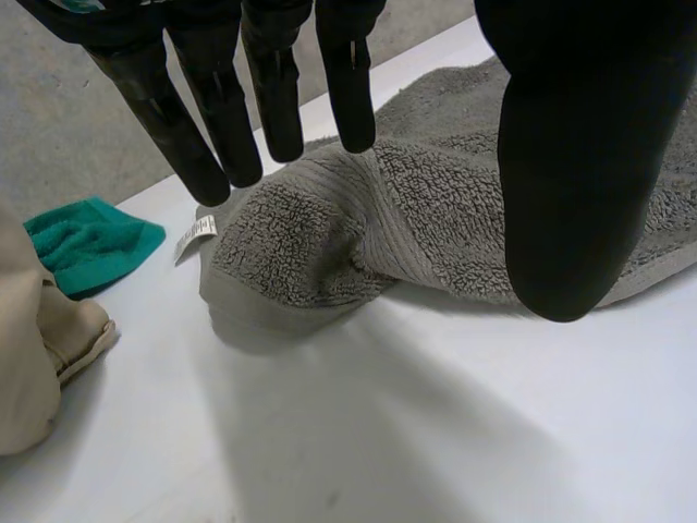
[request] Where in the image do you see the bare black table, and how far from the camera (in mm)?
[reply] I don't see the bare black table anywhere in the frame.
[request] I'd like the distance from the camera to the white label. I need it in mm.
[reply] 385 mm
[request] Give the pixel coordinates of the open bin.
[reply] I can't find the open bin in this picture.
